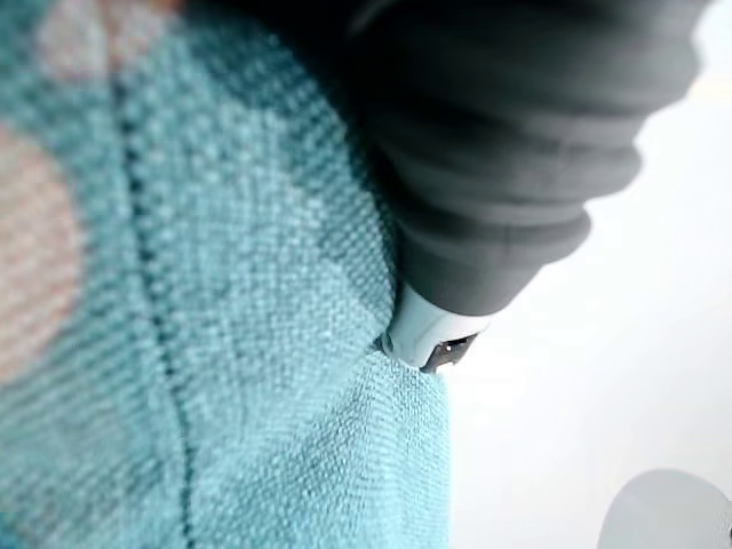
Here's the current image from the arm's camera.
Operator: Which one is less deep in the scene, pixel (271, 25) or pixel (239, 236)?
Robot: Pixel (271, 25).
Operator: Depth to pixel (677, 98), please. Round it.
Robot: 0.07 m.
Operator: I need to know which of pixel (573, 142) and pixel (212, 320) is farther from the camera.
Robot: Pixel (212, 320).
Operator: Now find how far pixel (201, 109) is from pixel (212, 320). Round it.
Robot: 0.06 m.
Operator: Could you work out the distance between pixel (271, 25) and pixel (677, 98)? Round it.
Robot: 0.08 m.
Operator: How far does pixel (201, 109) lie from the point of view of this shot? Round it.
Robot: 0.06 m.
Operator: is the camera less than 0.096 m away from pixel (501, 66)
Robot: Yes.
